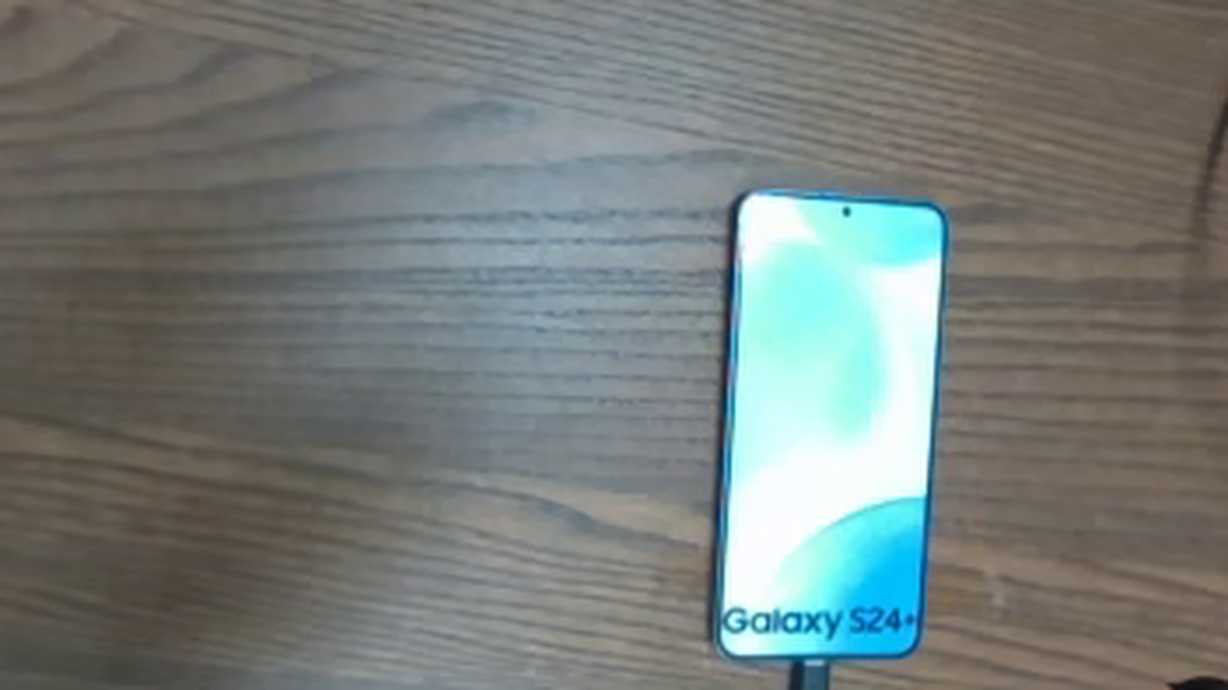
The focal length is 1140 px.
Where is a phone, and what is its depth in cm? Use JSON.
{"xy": [841, 253], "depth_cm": 38.0}
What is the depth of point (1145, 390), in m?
0.41
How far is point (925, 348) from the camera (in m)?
0.39
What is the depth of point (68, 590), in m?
0.35
